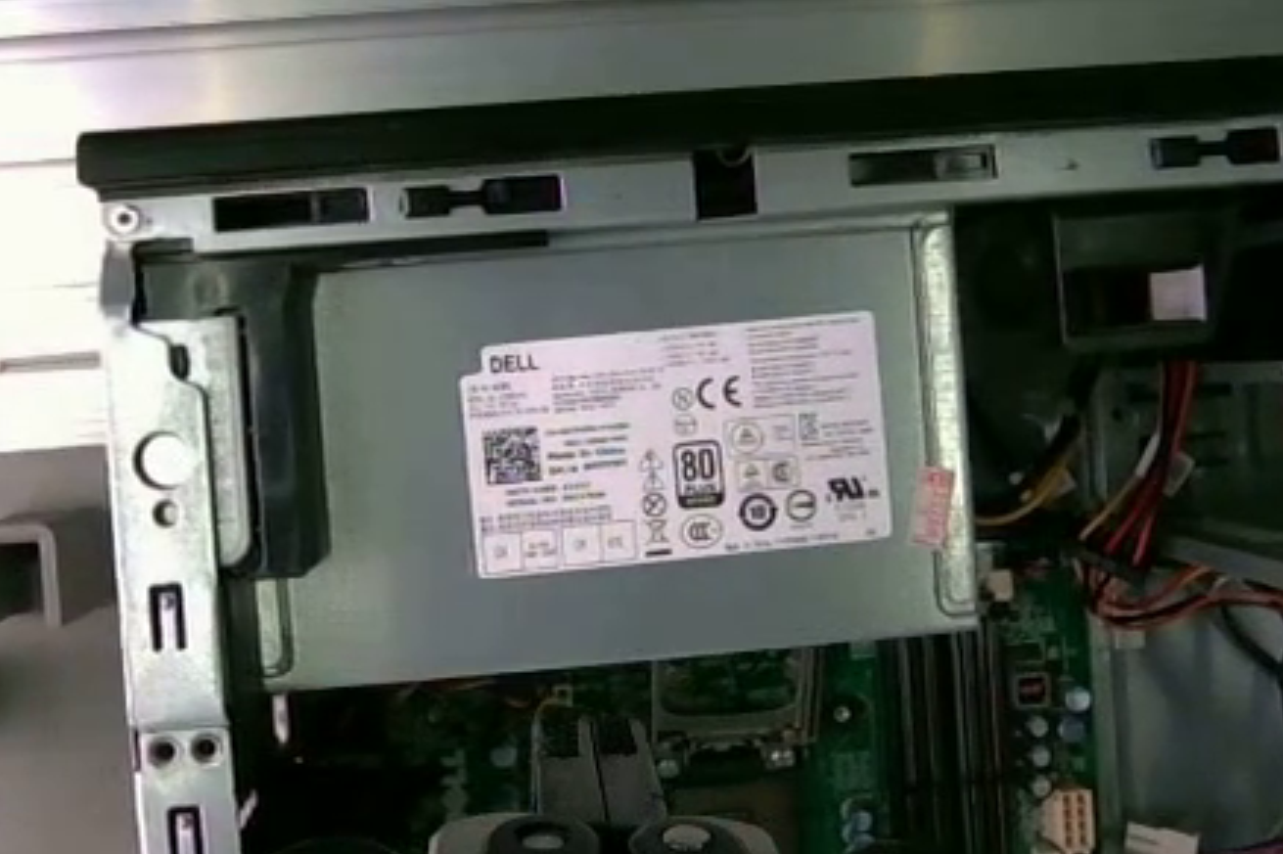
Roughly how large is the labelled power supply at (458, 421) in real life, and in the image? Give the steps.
Actual size ≈ 14.0 cm
Edge pixels: (185, 442), (958, 384)
Apparent size = √((958 - 185)² + (442 - 384)²) = 775 px
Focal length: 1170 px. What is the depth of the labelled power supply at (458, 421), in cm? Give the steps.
Depth = focal length × actual size / apparent size = 1170 × 14.0 / 775 = 21.1 cm
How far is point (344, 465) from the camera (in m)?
0.213
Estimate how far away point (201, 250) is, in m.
0.202
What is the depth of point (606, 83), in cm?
37.0
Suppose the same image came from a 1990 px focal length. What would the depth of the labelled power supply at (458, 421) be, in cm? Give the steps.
Depth = focal length × actual size / apparent size = 1990 × 14.0 / 775 = 35.9 cm
